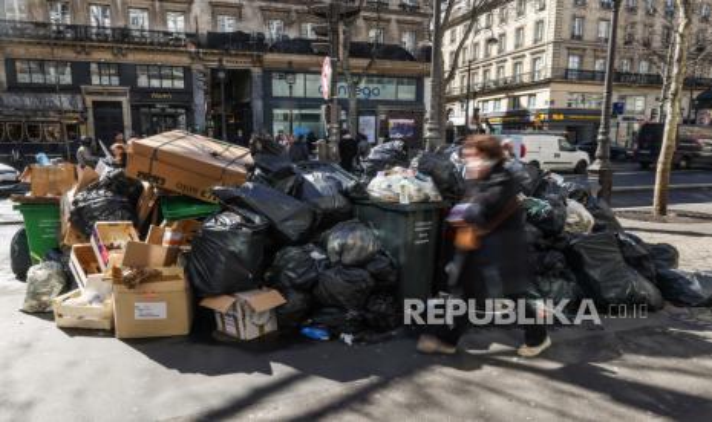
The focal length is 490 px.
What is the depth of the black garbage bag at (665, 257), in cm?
520.7
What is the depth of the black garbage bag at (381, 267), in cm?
403.5
